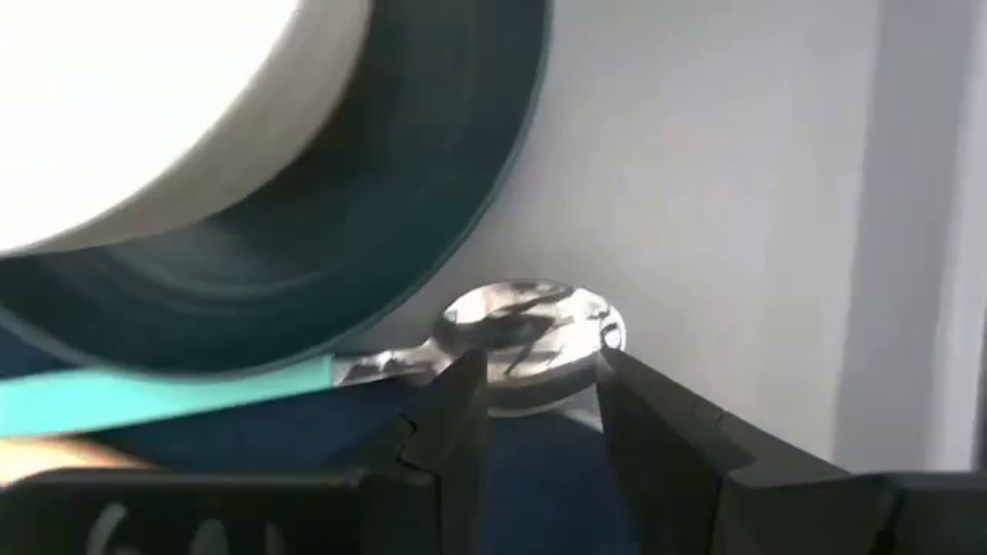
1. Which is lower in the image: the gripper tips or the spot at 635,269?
The gripper tips
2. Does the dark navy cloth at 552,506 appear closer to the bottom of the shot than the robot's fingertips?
Yes
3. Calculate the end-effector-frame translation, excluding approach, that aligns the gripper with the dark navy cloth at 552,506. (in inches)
Right 0.2 inches and down 2.0 inches
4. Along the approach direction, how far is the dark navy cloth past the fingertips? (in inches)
About 0.4 inches
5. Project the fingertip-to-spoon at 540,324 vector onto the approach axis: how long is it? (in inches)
About 1.2 inches
